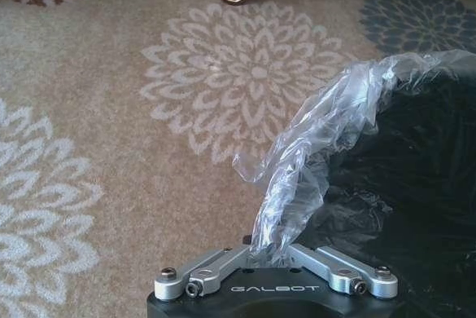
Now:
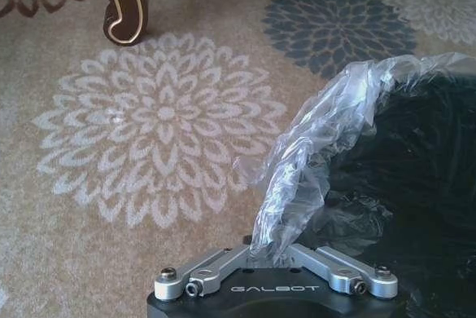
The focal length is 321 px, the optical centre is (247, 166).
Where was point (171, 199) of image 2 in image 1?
[253, 149]
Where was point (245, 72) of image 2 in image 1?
[336, 53]
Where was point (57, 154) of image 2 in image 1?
[158, 84]
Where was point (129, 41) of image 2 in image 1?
[235, 0]
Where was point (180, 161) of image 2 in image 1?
[265, 117]
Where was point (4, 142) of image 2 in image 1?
[115, 63]
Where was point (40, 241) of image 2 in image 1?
[135, 155]
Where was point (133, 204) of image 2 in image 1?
[219, 144]
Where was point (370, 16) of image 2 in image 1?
[464, 30]
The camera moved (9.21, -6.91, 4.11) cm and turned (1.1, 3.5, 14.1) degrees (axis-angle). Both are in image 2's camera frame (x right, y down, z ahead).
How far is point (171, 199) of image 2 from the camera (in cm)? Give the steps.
Match in image 1: (253, 149)
Lens distortion: small
With the camera's turn undone = (253, 149) rotated by (-1.1, -3.5, -14.1) degrees = (230, 157)
Parallax in x = 230 - 171 = 59 px
Pixels from centre = 230 - 247 = -17 px
Depth = (focal length * move right - pixels from centre * move ahead) / parallax = (321 * 9.21 - (-17) * 4.11) / 59 = (2956.41 - (-69.87)) / 59 = 3026.28 / 59 = 51.3 cm
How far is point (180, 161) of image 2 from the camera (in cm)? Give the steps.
Match in image 1: (265, 117)
Lens distortion: small
With the camera's turn undone = (265, 117) rotated by (-1.1, -3.5, -14.1) degrees = (234, 123)
Parallax in x = 234 - 180 = 54 px
Pixels from centre = 234 - 247 = -13 px
Depth = (focal length * move right - pixels from centre * move ahead) / parallax = (321 * 9.21 - (-13) * 4.11) / 54 = (2956.41 - (-53.43)) / 54 = 3009.84 / 54 = 55.7 cm
